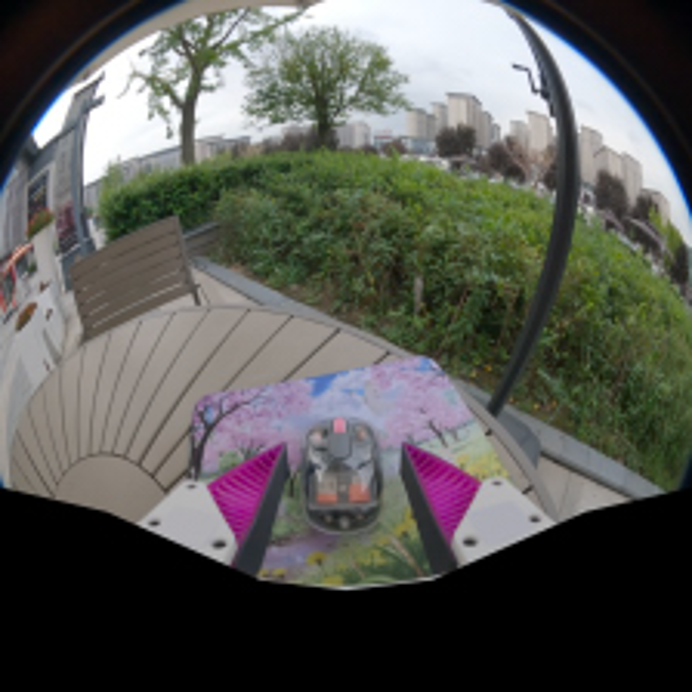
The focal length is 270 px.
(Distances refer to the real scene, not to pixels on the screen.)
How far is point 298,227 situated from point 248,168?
74.98 inches

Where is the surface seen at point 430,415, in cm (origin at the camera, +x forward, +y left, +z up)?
(24.1, -8.0, -6.7)

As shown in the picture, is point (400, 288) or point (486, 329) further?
point (400, 288)

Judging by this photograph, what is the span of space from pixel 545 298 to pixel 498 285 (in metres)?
0.672

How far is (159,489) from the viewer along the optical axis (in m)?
0.169

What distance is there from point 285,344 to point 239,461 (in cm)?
16.3

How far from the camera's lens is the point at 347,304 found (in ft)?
5.913

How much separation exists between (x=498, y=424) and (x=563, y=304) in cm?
122.0

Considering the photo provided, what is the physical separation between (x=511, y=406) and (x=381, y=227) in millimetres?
1285

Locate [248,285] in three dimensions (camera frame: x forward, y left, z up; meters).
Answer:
(2.076, 0.798, 0.484)

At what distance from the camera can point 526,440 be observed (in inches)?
34.13

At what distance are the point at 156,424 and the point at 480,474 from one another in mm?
318

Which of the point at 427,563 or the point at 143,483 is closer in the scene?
the point at 427,563

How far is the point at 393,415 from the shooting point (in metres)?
0.243

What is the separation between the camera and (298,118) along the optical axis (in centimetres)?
433.3

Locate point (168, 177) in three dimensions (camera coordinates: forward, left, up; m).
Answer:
(2.153, 2.096, 1.970)

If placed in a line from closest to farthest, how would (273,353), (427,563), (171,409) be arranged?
(427,563) < (171,409) < (273,353)

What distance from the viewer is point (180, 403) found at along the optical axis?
0.250m

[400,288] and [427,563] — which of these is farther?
[400,288]

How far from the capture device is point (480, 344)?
1335 millimetres

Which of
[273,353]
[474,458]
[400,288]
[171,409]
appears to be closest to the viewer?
[474,458]

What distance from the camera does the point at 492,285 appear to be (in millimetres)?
1103

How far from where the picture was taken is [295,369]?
0.975ft
